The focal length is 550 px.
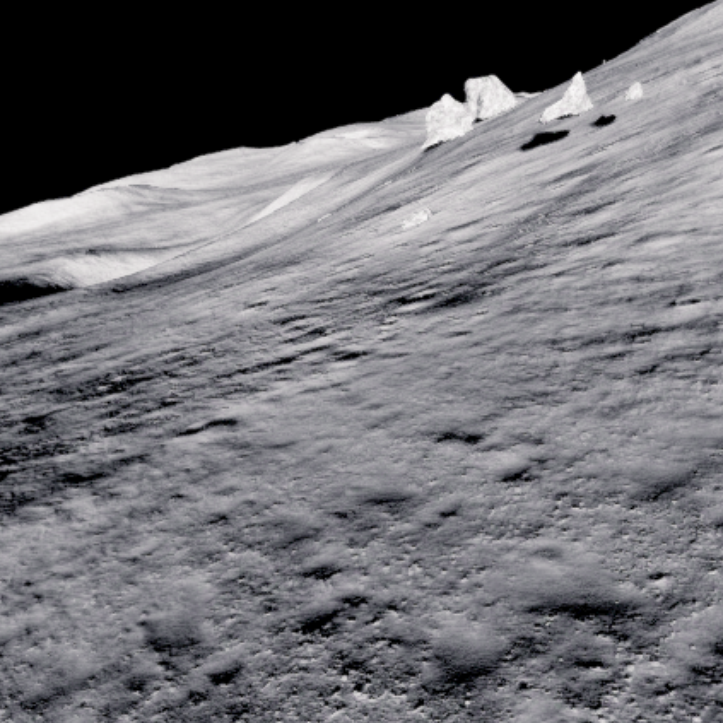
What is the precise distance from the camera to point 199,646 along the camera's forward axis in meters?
7.53

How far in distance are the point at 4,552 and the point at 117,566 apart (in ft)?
12.3

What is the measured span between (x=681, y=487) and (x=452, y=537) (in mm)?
3339

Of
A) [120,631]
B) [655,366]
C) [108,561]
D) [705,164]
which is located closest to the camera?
[120,631]

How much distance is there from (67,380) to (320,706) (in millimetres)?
25329

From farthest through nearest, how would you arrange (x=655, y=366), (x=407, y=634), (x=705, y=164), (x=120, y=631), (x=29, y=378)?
(x=29, y=378) → (x=705, y=164) → (x=655, y=366) → (x=120, y=631) → (x=407, y=634)

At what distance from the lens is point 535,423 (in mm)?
10673

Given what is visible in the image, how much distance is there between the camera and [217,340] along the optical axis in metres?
25.3

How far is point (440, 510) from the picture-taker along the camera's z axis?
898 centimetres

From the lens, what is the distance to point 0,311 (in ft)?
254

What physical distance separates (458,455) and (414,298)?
11.7 meters

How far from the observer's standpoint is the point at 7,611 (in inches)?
380

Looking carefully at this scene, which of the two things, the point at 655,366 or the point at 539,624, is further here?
the point at 655,366

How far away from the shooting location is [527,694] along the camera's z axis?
553 centimetres

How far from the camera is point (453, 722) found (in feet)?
17.9

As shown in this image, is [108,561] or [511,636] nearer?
[511,636]

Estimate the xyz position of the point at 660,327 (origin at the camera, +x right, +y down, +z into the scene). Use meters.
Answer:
(6.84, -0.73, 12.72)

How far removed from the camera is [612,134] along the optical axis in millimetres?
32867

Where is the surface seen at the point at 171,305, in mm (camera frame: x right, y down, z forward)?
(-13988, -3994, 40342)

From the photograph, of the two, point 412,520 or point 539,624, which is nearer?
point 539,624

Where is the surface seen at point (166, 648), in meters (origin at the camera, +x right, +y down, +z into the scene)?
(-2.85, 4.21, 7.67)

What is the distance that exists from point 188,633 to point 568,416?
768 cm

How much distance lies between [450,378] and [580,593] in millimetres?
7679
